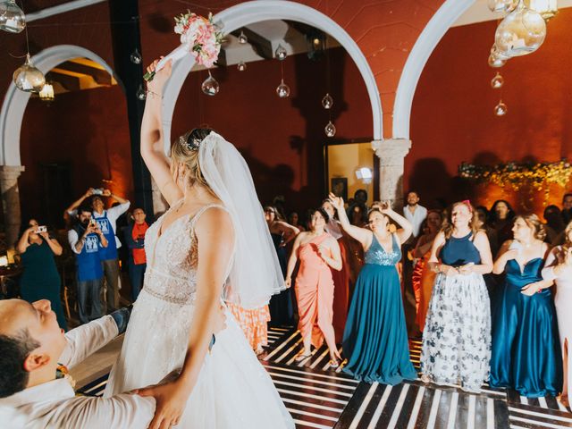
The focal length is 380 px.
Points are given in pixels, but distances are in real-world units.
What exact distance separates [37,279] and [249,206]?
3641 millimetres

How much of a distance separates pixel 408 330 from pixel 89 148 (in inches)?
352

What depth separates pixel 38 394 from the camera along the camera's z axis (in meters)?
1.01

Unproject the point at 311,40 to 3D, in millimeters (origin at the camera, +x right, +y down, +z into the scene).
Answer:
(499, -3407, 7539)

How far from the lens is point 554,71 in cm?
639

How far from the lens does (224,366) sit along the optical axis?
1426 millimetres

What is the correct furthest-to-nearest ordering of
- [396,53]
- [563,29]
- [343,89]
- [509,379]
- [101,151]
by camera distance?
[101,151], [343,89], [563,29], [396,53], [509,379]

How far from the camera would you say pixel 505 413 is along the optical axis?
116 inches

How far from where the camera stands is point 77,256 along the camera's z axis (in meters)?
4.85

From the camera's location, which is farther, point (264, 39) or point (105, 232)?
point (264, 39)

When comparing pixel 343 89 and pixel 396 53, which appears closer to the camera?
pixel 396 53

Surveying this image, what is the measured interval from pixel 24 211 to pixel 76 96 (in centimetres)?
337

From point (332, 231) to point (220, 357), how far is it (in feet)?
9.70

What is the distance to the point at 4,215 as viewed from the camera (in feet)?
23.8

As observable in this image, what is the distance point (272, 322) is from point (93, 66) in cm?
819

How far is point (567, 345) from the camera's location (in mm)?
3078

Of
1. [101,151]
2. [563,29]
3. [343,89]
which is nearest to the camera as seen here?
[563,29]

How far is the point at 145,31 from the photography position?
610 centimetres

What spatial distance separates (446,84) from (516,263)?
4.90 meters

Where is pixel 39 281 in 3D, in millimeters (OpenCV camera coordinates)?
(-2705, 741, 4227)

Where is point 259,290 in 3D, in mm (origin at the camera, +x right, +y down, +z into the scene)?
(-117, 340, 1713)

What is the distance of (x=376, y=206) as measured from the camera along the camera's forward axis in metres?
3.69

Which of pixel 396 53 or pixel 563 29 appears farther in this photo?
pixel 563 29
